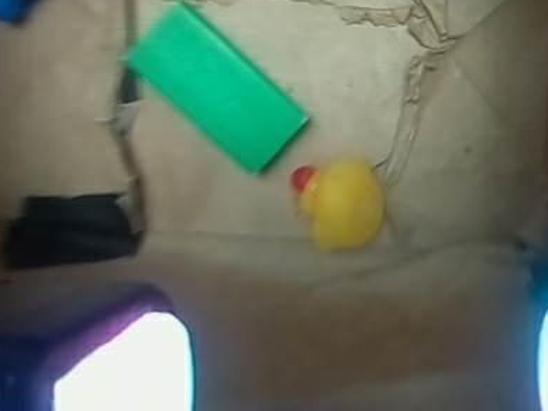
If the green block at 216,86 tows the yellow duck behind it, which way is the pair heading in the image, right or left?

Left

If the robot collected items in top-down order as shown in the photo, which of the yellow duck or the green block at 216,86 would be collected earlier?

The green block

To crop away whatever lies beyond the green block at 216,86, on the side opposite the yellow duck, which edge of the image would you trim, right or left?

Left

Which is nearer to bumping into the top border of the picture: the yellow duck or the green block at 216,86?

The green block

